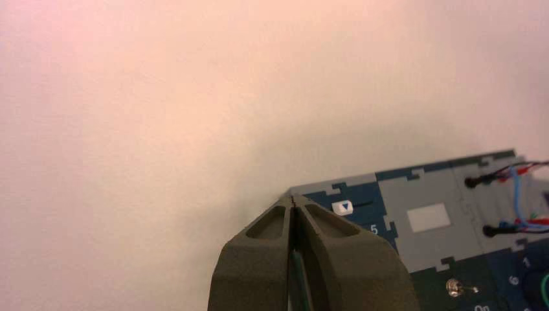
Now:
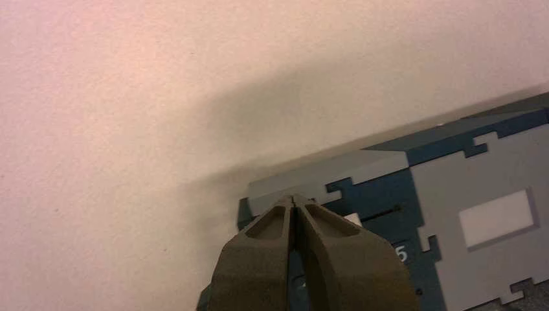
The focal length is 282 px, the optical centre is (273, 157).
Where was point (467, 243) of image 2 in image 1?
[413, 230]
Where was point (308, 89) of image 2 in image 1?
[318, 147]
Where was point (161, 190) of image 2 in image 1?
[220, 198]
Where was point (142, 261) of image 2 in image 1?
[199, 246]
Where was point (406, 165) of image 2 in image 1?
[375, 180]
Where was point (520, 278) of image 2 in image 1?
[446, 256]
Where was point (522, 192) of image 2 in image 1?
[442, 204]
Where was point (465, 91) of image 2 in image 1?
[414, 159]
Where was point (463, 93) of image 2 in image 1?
[413, 160]
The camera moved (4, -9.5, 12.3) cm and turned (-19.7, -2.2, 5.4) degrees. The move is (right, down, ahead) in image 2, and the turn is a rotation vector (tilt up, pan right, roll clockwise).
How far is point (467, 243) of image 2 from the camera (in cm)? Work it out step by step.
In image 1: (413, 230)
Lens distortion: small
Without the rotation = (413, 230) rotated by (19.7, 2.2, -5.4) degrees = (425, 118)
Disparity in y = 118 − 243 = -125 px
Pixels from centre = 118 − 157 = -39 px
Depth = (focal length × move down − pixels from centre × move ahead) ÷ disparity = (282 × (-9.5) − (-39) × 12.3) ÷ (-125) = (-2679 − (-479.7)) ÷ (-125) = -2199.3 ÷ (-125) = 17.6 cm
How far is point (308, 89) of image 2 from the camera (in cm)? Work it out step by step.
In image 1: (318, 147)
Lens distortion: small
Without the rotation = (318, 147) rotated by (19.7, 2.2, -5.4) degrees = (327, 39)
Disparity in y = 39 − 89 = -50 px
Pixels from centre = 39 − 157 = -118 px
Depth = (focal length × move down − pixels from centre × move ahead) ÷ disparity = (282 × (-9.5) − (-118) × 12.3) ÷ (-50) = (-2679 − (-1451.4)) ÷ (-50) = -1227.6 ÷ (-50) = 24.6 cm
